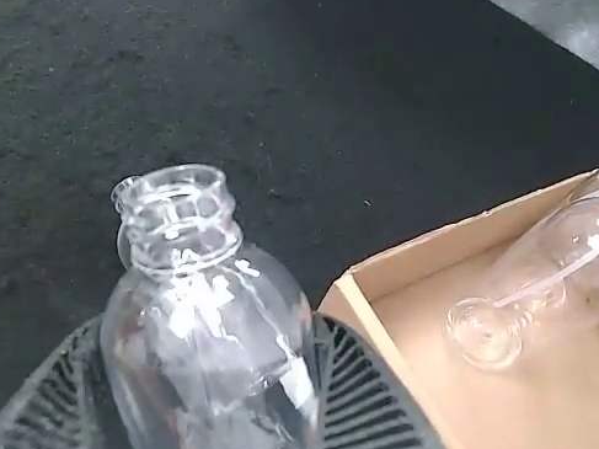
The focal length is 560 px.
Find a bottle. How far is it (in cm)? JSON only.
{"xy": [207, 336], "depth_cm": 11.0}
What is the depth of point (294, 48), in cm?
34.7
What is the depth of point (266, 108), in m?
0.320
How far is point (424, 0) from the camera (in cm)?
38.5
